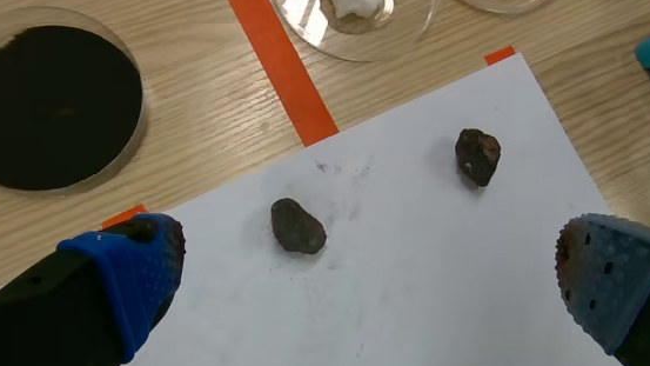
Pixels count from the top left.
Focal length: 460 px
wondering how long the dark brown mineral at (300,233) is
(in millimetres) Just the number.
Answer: 29
